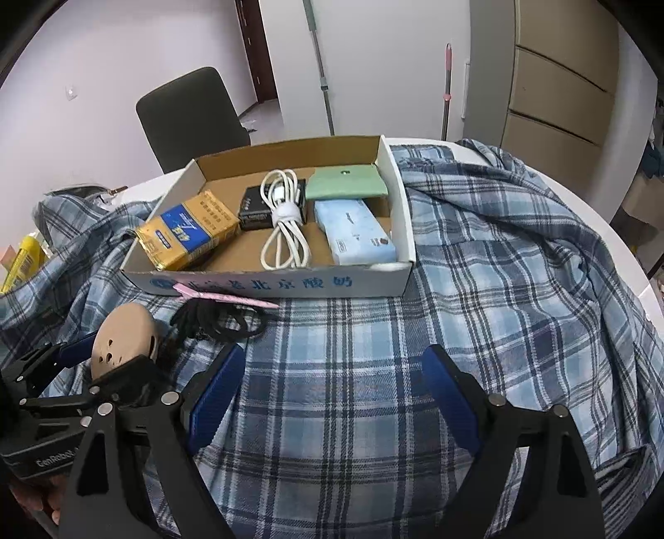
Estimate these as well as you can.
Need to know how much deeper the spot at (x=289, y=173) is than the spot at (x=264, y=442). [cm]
~10.1 cm
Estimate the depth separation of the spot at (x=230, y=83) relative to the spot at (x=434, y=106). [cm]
~138.5 cm
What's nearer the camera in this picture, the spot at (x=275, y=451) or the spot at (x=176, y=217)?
the spot at (x=275, y=451)
